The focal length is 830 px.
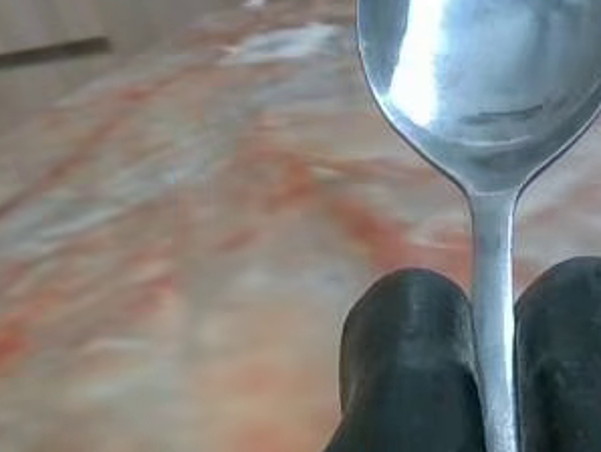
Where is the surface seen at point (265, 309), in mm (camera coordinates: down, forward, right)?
(37, 367, -15)

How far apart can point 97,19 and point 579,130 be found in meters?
1.08

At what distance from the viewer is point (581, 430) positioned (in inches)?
2.59

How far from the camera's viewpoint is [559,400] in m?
0.07

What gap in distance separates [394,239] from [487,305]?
0.29m

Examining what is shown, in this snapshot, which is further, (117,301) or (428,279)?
(117,301)

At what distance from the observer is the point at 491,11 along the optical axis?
0.12m

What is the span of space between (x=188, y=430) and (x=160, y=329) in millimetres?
81

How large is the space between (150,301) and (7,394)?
75 millimetres

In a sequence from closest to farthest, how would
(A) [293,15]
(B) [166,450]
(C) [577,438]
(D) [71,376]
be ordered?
1. (C) [577,438]
2. (B) [166,450]
3. (D) [71,376]
4. (A) [293,15]

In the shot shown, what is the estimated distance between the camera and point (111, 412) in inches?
12.87

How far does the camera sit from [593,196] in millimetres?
381

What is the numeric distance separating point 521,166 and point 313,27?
2.544 ft

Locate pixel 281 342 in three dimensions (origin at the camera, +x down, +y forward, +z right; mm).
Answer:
(48, 339, -7)

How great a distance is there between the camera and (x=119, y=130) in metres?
0.69

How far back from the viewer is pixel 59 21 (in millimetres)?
1148

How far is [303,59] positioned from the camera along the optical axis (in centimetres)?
76.5

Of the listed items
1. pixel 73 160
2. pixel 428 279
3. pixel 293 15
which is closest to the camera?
pixel 428 279

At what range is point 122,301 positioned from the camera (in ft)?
1.35

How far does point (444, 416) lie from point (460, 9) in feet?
0.23

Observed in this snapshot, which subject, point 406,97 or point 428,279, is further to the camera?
point 406,97

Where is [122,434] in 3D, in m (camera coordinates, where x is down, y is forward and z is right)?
(0.077, 0.311, -0.065)
